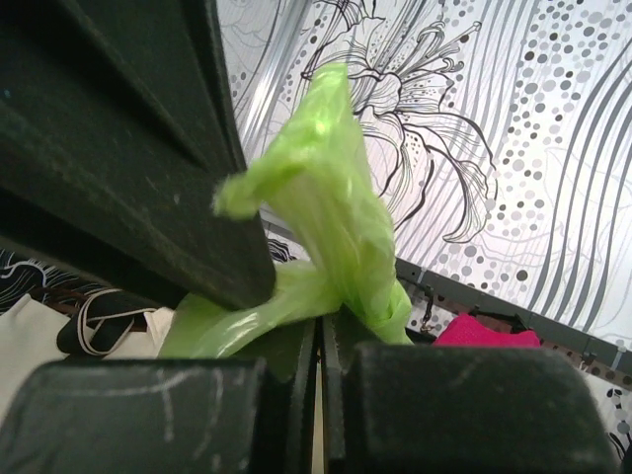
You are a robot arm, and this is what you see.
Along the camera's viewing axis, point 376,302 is 11.4 cm out.
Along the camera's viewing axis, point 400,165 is 66.0 cm out.
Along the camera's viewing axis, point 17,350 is 48.6 cm out.
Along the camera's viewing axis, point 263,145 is 79.2 cm out.
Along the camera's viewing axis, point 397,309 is 11.9 cm out.
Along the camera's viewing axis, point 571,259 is 54.0 cm out.
